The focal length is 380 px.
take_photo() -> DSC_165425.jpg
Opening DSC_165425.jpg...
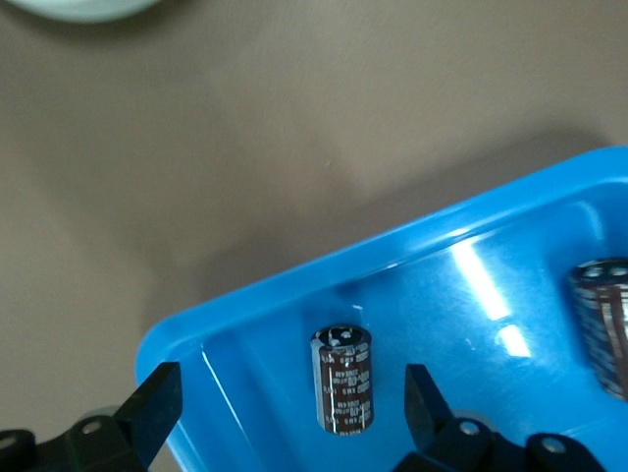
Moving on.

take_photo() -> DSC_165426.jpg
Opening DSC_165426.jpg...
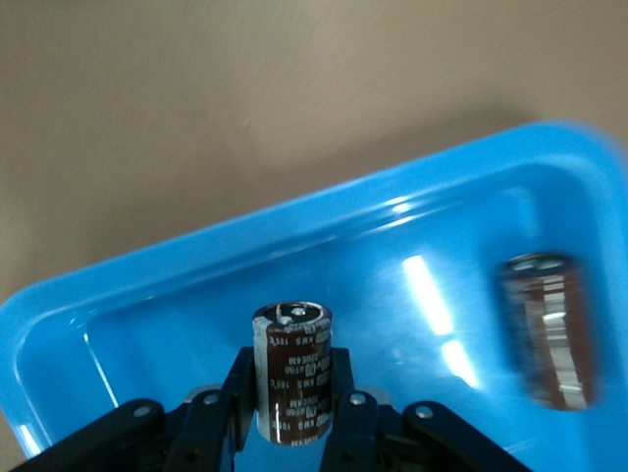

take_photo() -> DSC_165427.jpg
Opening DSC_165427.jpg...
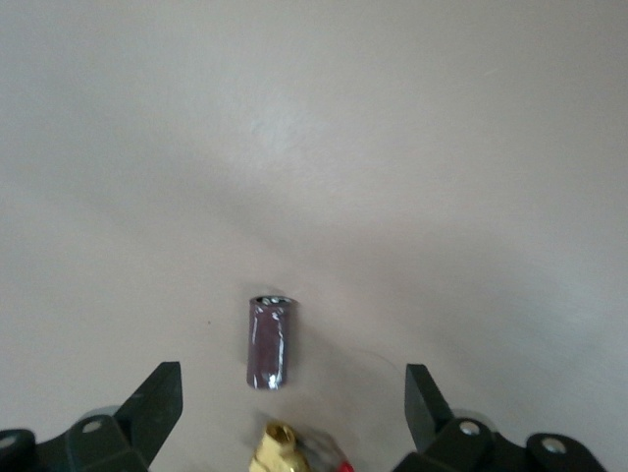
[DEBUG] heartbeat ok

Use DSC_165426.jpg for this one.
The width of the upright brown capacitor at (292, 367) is 2.8 cm.
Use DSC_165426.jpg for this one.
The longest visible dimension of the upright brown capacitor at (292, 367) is 5.1 cm.
